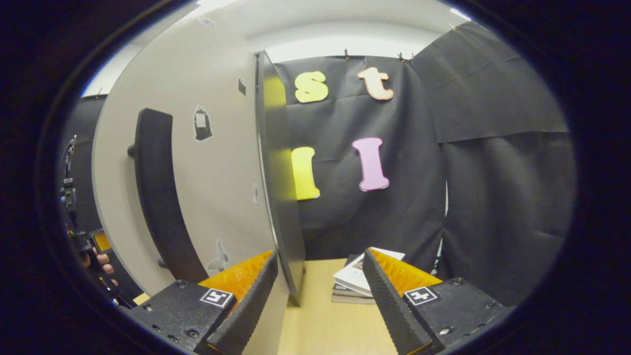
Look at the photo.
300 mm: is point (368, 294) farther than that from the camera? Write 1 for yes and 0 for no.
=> 1
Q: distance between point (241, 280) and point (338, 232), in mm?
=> 757 mm.
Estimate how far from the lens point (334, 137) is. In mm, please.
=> 866 mm.
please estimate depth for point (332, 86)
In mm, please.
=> 879 mm.
